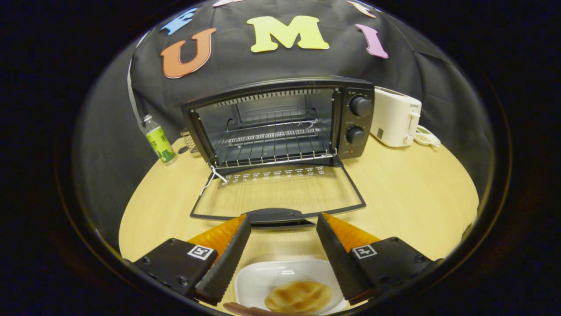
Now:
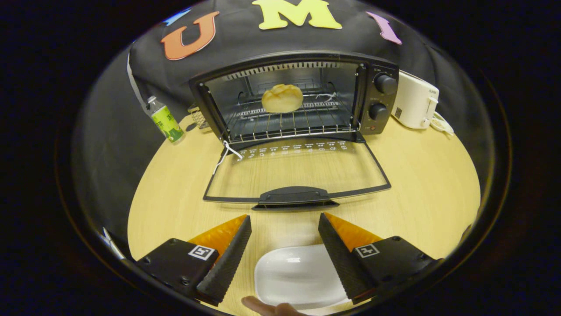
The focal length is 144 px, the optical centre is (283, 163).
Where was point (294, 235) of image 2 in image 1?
[275, 252]
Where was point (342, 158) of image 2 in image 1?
[322, 182]
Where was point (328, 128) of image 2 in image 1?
[306, 154]
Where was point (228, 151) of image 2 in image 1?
[214, 175]
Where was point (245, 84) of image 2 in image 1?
[235, 111]
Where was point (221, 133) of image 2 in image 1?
[209, 158]
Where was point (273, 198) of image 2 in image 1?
[255, 217]
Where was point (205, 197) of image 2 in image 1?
[192, 214]
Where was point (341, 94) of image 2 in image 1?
[322, 120]
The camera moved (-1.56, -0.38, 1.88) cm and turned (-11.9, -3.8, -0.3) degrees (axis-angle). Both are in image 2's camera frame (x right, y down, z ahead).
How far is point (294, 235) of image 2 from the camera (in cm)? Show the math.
In image 1: (275, 252)
Lens distortion: too large to triangulate
Depth ~ 16.5 cm
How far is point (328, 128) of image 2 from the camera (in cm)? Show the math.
In image 1: (306, 154)
Lens distortion: too large to triangulate
Depth ~ 21.8 cm
